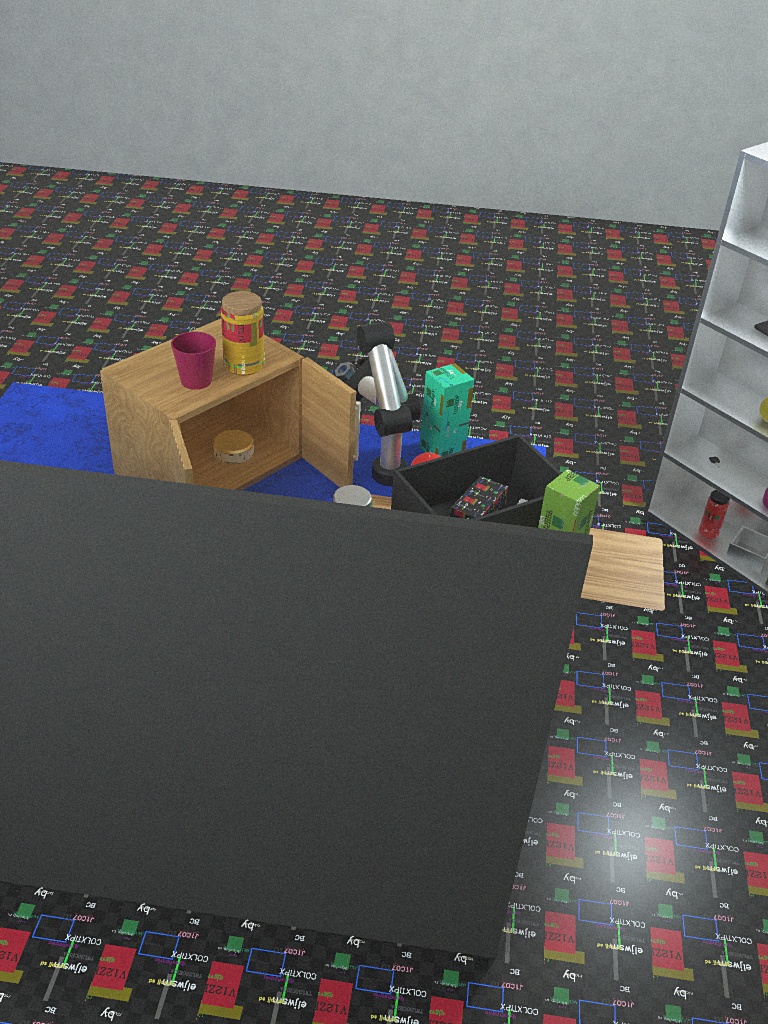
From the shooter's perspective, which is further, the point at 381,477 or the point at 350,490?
the point at 381,477

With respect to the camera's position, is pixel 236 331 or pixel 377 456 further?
pixel 377 456

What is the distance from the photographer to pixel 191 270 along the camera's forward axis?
432.2 cm

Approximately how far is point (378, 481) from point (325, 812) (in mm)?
698

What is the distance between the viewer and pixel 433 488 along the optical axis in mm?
2148

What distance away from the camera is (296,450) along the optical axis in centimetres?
227.8

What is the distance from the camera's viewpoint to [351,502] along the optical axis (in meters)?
1.976

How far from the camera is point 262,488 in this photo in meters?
2.201

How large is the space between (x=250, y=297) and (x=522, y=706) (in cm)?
93.2

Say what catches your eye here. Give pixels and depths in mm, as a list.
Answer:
- can (233, 447): 2224 mm
- cup (194, 358): 1968 mm

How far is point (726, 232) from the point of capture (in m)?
2.660

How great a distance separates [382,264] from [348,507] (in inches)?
125.16

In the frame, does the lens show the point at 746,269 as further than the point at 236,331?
Yes

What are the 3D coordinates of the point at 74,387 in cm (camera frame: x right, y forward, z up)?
(-105.9, 361.3, 42.6)

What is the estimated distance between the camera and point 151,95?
189.07 inches

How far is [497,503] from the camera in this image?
82.37 inches

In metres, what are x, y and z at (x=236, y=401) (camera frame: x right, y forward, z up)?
(-0.329, 2.358, 0.247)

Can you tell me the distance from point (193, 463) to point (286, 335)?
1.814 metres
